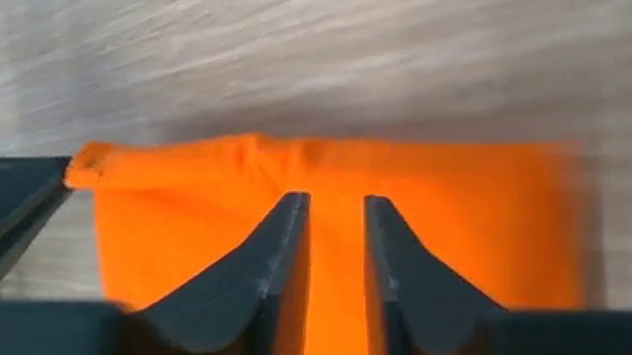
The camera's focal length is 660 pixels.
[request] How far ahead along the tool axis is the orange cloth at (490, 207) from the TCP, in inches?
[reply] About 1.1 in
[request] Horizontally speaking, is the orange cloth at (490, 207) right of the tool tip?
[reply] Yep
